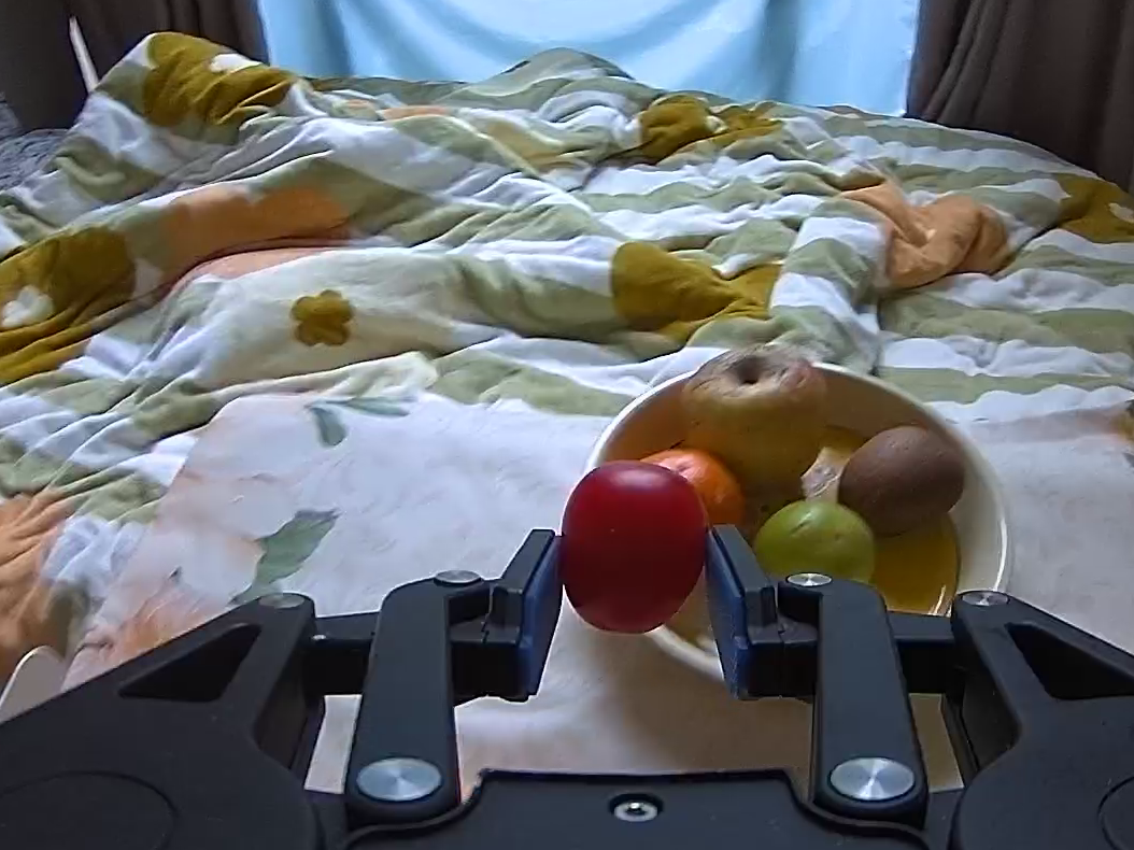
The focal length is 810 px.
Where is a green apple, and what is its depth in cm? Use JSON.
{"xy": [811, 535], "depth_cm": 31.3}
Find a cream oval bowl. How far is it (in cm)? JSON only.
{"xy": [860, 404], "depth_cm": 41.7}
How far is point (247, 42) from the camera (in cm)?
132.6
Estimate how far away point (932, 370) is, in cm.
78.1
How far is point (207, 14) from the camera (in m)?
1.27
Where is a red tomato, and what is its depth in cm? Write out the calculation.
Location: (633, 549)
Opposite edges: (624, 632), (640, 462)
Apparent size = √((640 − 624)² + (632 − 462)²) = 171 px
True size ≈ 3.1 cm
Distance = focal length × true size ÷ apparent size = 810 × 3.1 ÷ 171 = 14.7 cm
